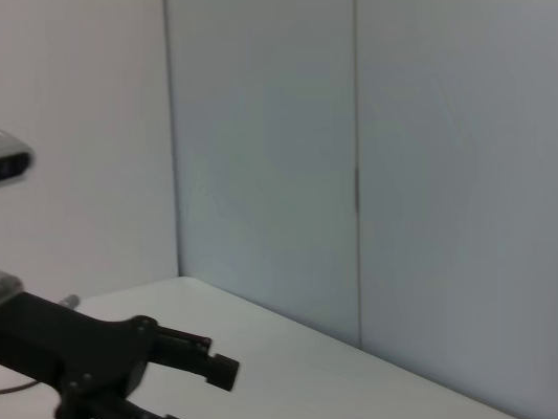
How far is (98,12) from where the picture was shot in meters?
0.84

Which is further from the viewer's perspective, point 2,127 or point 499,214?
point 2,127

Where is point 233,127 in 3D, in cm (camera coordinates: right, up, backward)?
(-5.8, 10.6, -82.0)

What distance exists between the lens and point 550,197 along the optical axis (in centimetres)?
49.7

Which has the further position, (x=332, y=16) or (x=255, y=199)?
(x=255, y=199)

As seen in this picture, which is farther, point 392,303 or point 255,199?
point 255,199

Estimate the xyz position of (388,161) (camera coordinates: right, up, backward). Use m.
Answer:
(0.109, 0.047, -0.624)

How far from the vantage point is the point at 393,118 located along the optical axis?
2.000 feet

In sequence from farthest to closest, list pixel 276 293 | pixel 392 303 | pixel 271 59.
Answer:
1. pixel 276 293
2. pixel 271 59
3. pixel 392 303

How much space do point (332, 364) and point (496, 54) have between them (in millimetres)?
345

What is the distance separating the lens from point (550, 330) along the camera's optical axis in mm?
516

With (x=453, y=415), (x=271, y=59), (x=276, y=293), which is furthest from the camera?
(x=276, y=293)

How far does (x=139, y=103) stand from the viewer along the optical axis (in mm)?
899

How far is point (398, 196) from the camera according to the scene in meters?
0.62

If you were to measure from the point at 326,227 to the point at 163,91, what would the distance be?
13.96 inches

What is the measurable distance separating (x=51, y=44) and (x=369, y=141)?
0.44 m

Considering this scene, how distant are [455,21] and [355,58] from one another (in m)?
0.12

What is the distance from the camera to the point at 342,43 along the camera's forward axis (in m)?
0.65

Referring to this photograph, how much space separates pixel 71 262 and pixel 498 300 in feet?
1.90

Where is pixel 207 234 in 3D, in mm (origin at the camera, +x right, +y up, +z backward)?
(-102, -35, -917)

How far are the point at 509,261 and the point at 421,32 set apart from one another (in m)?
0.22

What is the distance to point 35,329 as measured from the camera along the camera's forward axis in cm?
38.5

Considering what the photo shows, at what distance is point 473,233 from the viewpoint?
1.833ft
